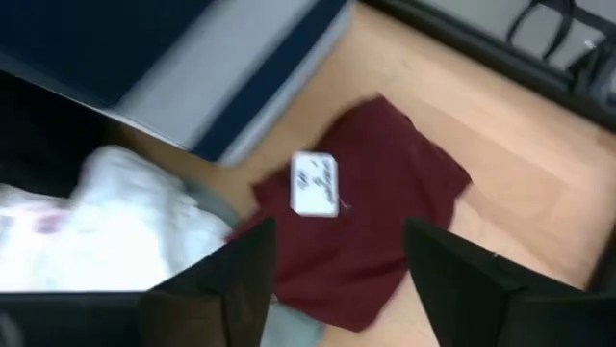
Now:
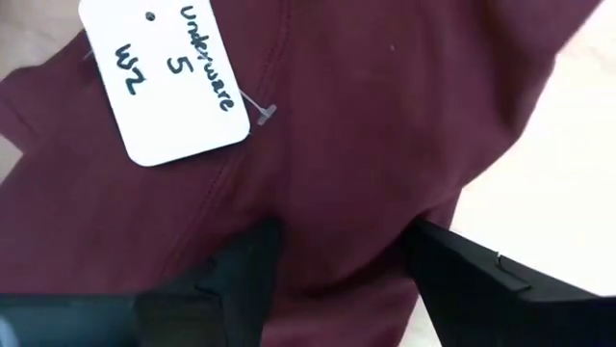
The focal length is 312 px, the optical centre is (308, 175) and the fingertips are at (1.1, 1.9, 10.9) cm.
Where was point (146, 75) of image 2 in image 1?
[308, 184]
